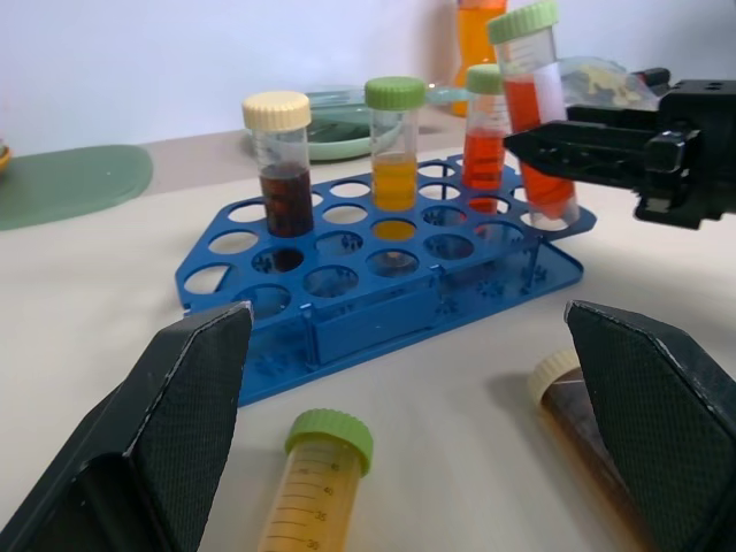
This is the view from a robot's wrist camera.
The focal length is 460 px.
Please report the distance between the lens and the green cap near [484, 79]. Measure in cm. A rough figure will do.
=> I'd say 26 cm.
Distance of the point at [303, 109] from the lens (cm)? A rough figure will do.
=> Somewhere near 23 cm.
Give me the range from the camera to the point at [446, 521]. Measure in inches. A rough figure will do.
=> About 7 in.
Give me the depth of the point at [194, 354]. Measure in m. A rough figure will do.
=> That's 0.07 m.
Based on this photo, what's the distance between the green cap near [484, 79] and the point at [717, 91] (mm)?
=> roughly 119 mm
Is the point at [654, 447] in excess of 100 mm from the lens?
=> No
